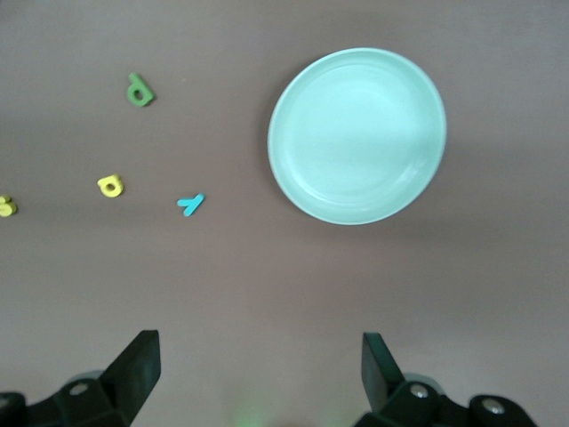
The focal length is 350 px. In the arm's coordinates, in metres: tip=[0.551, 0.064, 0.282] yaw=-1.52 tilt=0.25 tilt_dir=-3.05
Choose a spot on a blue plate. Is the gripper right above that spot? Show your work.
Blue plate: at (358, 126)
Going straight down, the gripper lands at: (272, 181)
Gap right in the image ≈ 0.101 m
Gap up in the image ≈ 0.066 m
Image right, in the arm's axes = (cos(yaw), sin(yaw)) = (cos(-1.52), sin(-1.52)) = (0.051, -0.999)
Image up, in the arm's axes = (-sin(yaw), cos(yaw)) = (0.999, 0.051)
Move = gap right * image right + gap up * image up = 0.101 * (0.051, -0.999) + 0.066 * (0.999, 0.051) = (0.071, -0.098) m
Goal = tip + move = (0.551, 0.064) + (0.071, -0.098) = (0.622, -0.034) m
Length of the move = sqrt(0.071^2 + (-0.098)^2) = 0.121 m
Lined up (within 0.02 m)? 0.121 >= 0.02, so no
